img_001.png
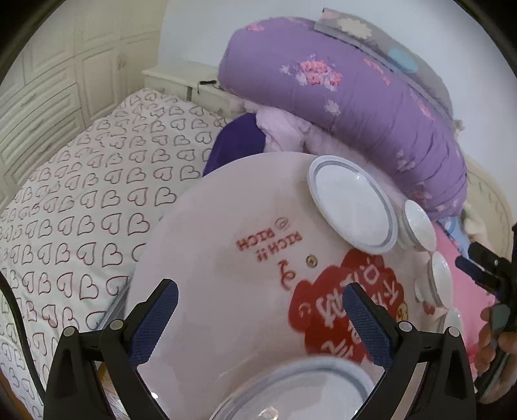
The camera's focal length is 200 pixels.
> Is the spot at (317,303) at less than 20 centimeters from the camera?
no
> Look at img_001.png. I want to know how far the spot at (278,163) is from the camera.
36.4 centimeters, roughly.
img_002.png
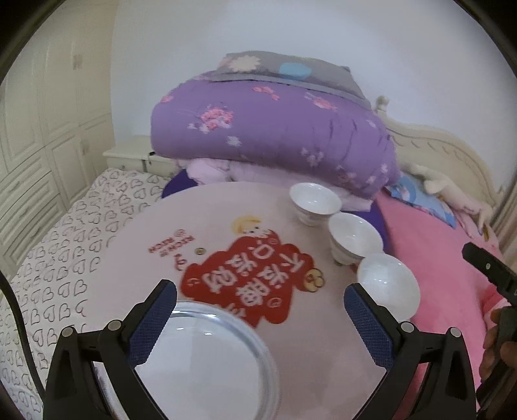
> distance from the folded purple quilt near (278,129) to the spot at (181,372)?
I'd say 65.6 centimeters.
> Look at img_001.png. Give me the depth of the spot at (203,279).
That's 22.9 centimeters.
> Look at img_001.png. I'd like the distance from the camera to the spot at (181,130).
I'd estimate 108.1 centimeters.
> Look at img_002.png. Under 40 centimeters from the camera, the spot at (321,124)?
no
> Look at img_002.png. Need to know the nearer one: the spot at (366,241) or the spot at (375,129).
It looks like the spot at (366,241) is nearer.
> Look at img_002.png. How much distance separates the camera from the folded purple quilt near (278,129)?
The folded purple quilt near (278,129) sits about 59.7 centimeters away.
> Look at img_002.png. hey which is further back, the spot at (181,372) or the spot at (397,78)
The spot at (397,78) sits farther back.
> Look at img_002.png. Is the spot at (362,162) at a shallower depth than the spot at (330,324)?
no
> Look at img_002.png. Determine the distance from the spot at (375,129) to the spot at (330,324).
That's roughly 67.6 centimeters.
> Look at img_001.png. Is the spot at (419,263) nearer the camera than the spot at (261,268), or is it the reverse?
Should be the spot at (261,268).
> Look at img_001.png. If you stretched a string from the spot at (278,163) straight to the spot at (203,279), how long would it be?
The distance is about 24.3 centimeters.
